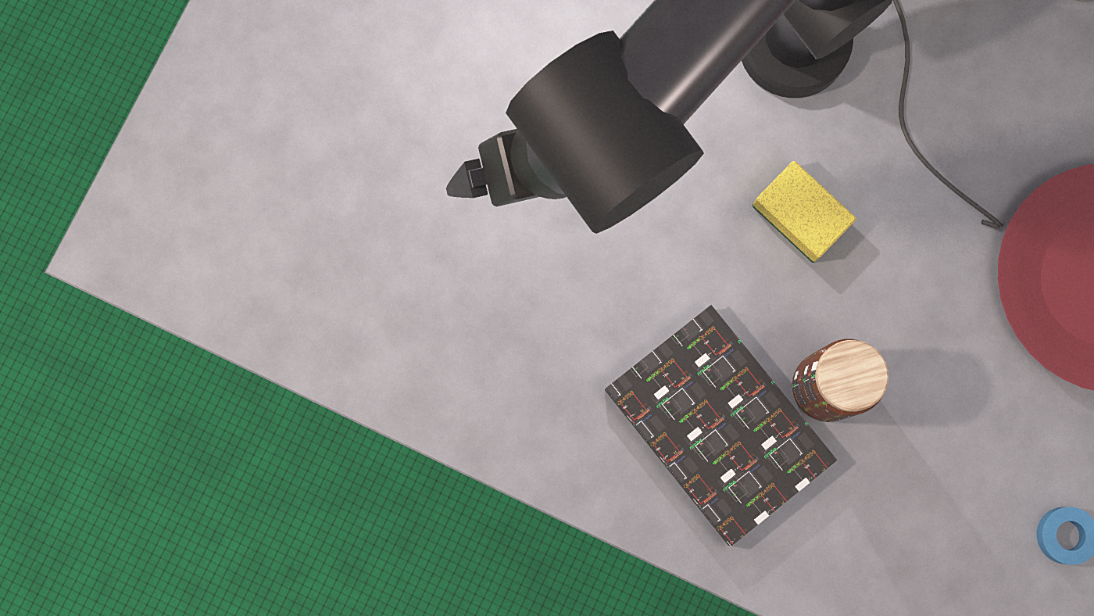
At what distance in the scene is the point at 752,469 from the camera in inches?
62.33

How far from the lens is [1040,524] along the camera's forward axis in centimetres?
159.7

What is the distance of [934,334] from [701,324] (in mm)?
265

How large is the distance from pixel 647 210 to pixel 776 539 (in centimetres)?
39.2

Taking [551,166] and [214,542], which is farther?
[214,542]

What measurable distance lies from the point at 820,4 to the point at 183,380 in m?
1.48

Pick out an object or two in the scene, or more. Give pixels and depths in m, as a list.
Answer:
- book (720, 425): 1.590 m

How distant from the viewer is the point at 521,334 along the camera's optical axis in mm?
1631

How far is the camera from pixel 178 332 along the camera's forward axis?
163.0 cm

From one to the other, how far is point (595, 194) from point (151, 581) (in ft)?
5.71

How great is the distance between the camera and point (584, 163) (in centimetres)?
98.2

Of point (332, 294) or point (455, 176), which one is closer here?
point (455, 176)

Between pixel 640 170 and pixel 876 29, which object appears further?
pixel 876 29

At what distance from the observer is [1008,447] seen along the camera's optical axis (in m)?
1.62

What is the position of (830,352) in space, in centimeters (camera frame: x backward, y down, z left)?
(-148.8, 4.5, -28.9)

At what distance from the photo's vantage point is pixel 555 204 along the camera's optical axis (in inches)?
65.03

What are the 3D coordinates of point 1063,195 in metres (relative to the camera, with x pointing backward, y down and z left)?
(-1.640, -0.126, -0.581)

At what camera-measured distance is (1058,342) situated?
1.62 m
